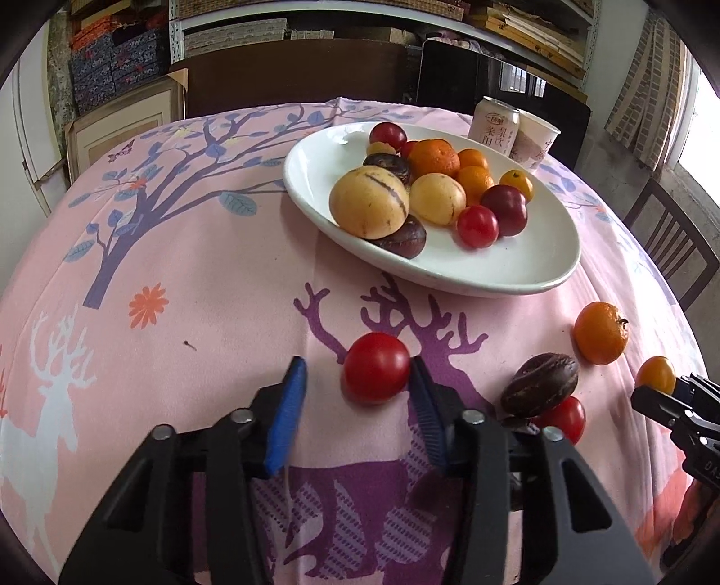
Looking from the camera, where would a wedge on the red tomato located at column 376, row 368 stop it from drifting sideways into the paper cup, left or right?
A) left
B) right
=> B
If the red tomato located at column 376, row 368 and the paper cup are sorted by x with reverse=True, which ends up last, the red tomato located at column 376, row 368 or the paper cup?
A) the red tomato
B) the paper cup
=> A
Nudging the pink cloth located at column 171, row 289 so it sits further from the image's vertical centre line means moving it which way, right or left?
A) left
B) right
=> A
Is the pink cloth located at column 171, row 289's pixel x-coordinate greater than half the image width?
A) yes
B) no
=> B
